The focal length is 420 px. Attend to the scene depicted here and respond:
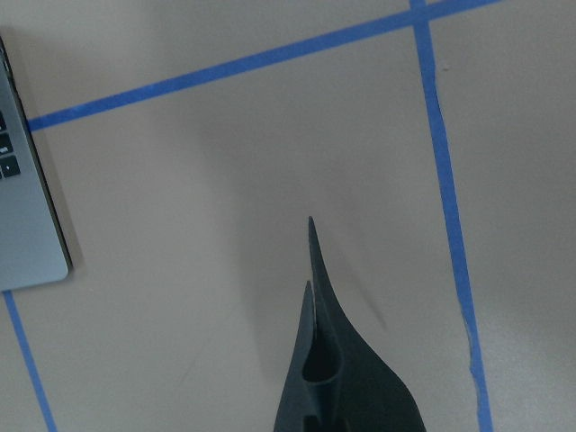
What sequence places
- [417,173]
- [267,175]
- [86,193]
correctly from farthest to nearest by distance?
[86,193] > [267,175] > [417,173]

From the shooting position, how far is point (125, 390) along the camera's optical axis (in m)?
0.375

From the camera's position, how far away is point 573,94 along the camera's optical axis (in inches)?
10.50

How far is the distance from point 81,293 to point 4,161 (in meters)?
0.128

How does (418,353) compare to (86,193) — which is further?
(86,193)

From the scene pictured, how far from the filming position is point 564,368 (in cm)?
30.1

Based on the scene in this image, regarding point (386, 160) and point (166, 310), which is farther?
point (166, 310)

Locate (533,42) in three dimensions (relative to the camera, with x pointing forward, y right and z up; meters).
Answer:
(0.266, 0.157, 0.110)

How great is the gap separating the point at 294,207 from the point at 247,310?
3.75 inches

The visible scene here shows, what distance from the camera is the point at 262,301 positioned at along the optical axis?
334mm

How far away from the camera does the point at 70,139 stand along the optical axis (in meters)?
0.339

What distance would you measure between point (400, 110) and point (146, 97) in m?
0.192

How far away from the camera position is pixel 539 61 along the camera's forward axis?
26.7 cm

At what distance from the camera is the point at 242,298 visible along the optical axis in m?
0.337

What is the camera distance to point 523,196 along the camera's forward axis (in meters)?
0.284

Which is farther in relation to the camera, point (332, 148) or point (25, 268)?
point (25, 268)

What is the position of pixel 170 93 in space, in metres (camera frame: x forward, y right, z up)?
(0.317, -0.090, 0.093)

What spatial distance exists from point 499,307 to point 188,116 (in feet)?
0.889

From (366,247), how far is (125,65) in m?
0.231

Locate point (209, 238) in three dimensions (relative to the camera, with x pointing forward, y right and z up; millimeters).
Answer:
(333, -63, -20)

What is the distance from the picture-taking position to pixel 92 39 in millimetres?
320

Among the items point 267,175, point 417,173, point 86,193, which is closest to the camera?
point 417,173

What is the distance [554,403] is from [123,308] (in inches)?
13.77
